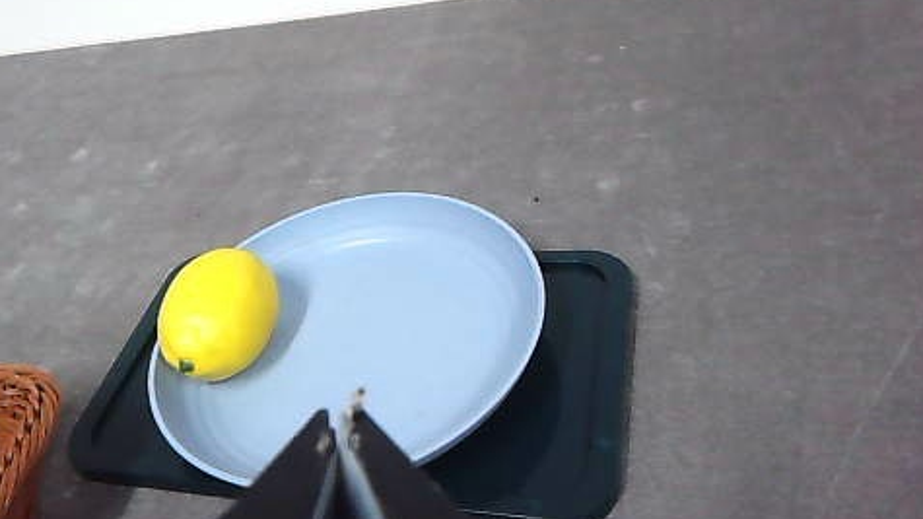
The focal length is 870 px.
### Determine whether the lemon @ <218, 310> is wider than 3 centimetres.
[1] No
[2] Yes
2

